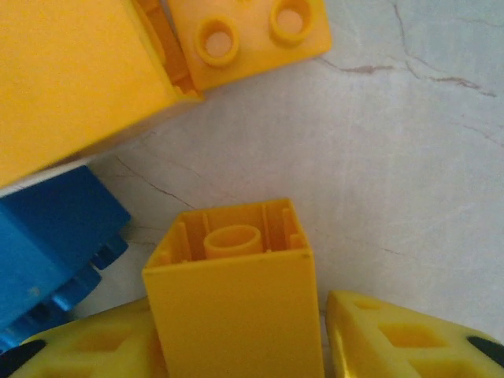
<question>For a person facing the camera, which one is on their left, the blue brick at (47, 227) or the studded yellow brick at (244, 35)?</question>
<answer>the studded yellow brick</answer>
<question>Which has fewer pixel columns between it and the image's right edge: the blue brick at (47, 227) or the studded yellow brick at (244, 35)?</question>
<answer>the studded yellow brick</answer>
